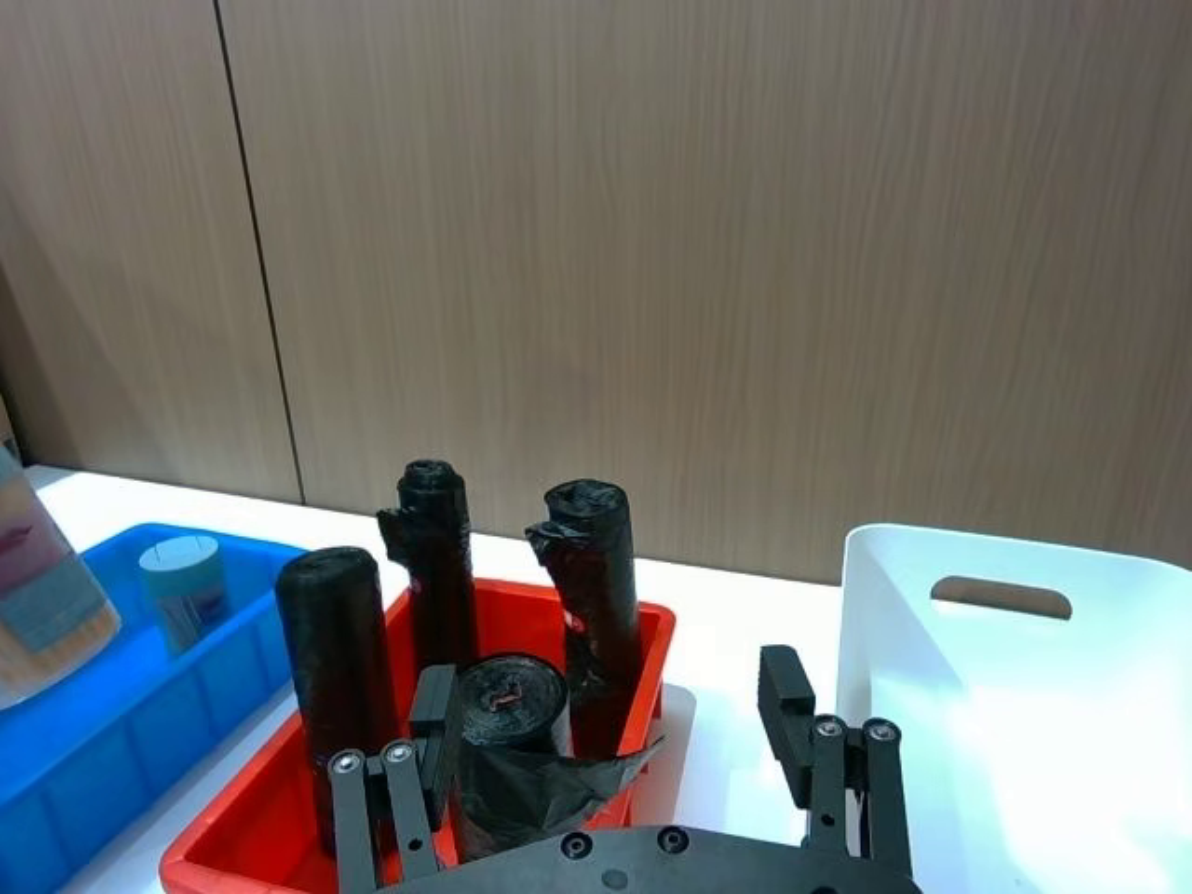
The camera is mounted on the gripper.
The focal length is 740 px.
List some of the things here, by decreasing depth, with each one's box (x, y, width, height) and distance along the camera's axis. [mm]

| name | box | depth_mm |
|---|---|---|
| white plastic basket | [838, 525, 354, 369] | 429 |
| black plastic bag roll | [376, 460, 101, 210] | 427 |
| black plastic bag roll | [525, 479, 118, 279] | 385 |
| blue plastic bin | [0, 525, 304, 369] | 356 |
| red plastic bin | [160, 579, 514, 315] | 336 |
| black plastic bag roll | [276, 548, 123, 305] | 318 |
| black plastic bag roll | [458, 654, 201, 206] | 232 |

